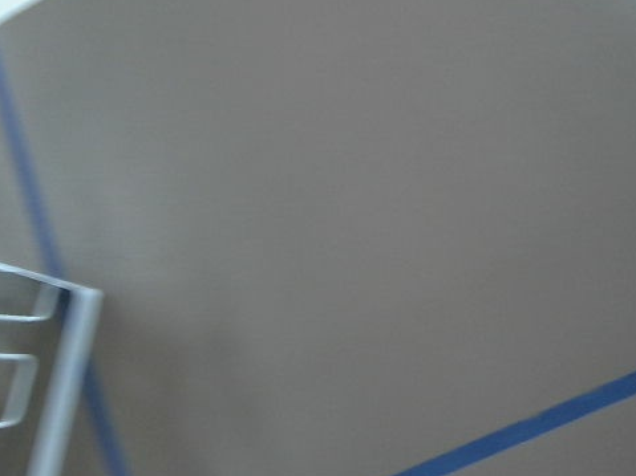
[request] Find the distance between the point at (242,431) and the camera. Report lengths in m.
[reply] 0.38m
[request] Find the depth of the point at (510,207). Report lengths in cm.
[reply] 34cm
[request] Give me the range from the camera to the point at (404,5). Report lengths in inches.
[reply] 15in
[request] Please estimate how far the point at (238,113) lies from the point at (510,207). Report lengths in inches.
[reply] 8in
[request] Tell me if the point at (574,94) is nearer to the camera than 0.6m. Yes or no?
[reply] Yes
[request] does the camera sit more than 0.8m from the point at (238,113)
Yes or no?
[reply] No
